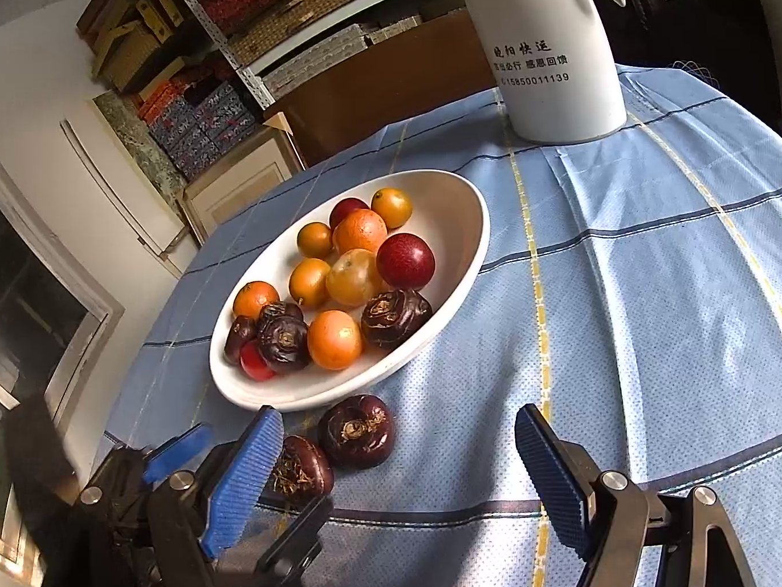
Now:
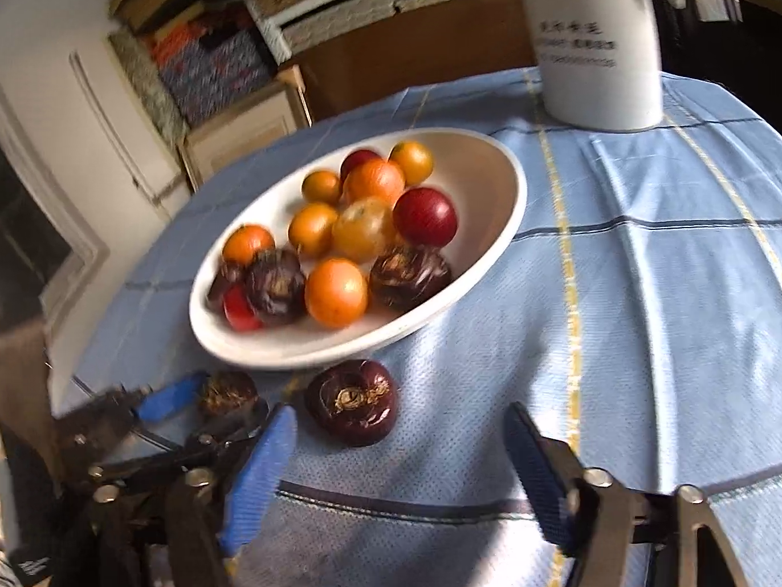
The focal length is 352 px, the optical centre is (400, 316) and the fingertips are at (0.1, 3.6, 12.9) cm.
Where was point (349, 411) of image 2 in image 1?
[354, 440]
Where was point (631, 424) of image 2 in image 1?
[600, 426]
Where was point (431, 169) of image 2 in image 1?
[409, 211]
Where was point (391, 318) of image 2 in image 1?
[382, 356]
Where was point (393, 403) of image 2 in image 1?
[390, 429]
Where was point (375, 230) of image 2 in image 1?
[363, 279]
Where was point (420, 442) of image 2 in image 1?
[417, 460]
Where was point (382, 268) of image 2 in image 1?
[370, 314]
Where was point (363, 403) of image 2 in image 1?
[365, 432]
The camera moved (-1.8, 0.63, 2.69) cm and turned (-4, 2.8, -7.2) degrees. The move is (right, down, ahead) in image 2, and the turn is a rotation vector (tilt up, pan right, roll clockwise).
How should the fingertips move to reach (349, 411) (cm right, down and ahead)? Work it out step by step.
Same point in image 1: (354, 440)
Lens distortion: too large to triangulate
Depth ≈ 15.1 cm
Right of the camera ≈ -2.3 cm
Down from the camera ≈ 4.2 cm
Offset = (right, down, depth) − fingertips = (-2.3, 4.2, 15.1) − (0.1, 3.6, 12.9) = (-2.4, 0.6, 2.2) cm
Between the fingers? no
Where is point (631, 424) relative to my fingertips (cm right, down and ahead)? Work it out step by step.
Same point in image 1: (600, 426)
Lens distortion: too large to triangulate
Depth ≈ 12.0 cm
Right of the camera ≈ 9.7 cm
Down from the camera ≈ 4.6 cm
Offset = (right, down, depth) − fingertips = (9.7, 4.6, 12.0) − (0.1, 3.6, 12.9) = (9.6, 1.0, -0.9) cm
Between the fingers? no
